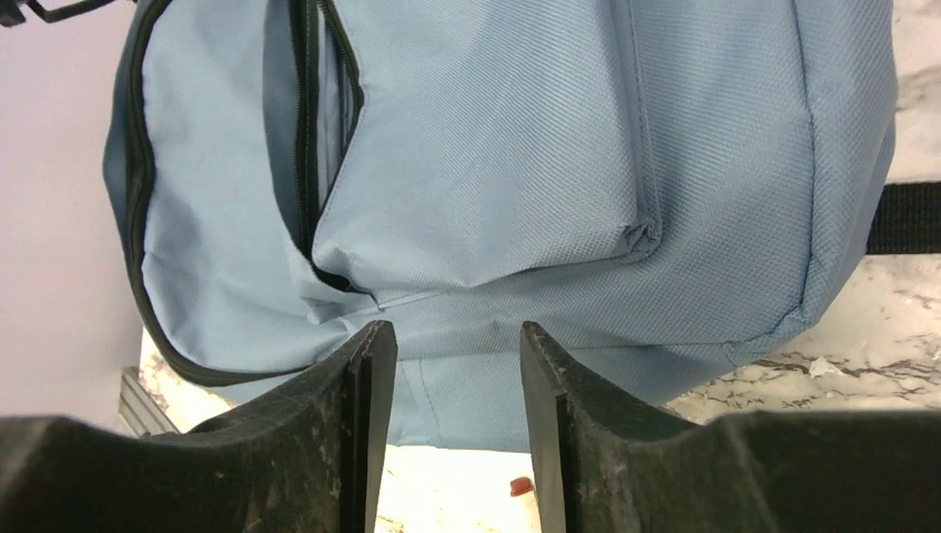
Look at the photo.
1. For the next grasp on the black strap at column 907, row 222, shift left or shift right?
Right
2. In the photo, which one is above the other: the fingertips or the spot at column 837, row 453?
The fingertips
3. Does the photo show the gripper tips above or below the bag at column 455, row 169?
Below
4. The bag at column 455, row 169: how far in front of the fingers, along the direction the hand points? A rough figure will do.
~3 inches
